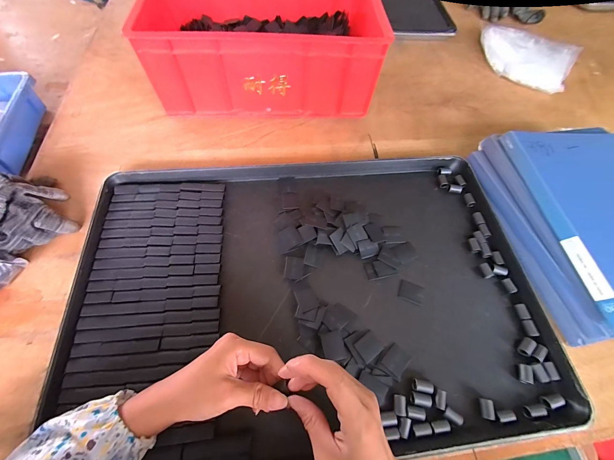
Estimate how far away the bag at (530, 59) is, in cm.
65.9
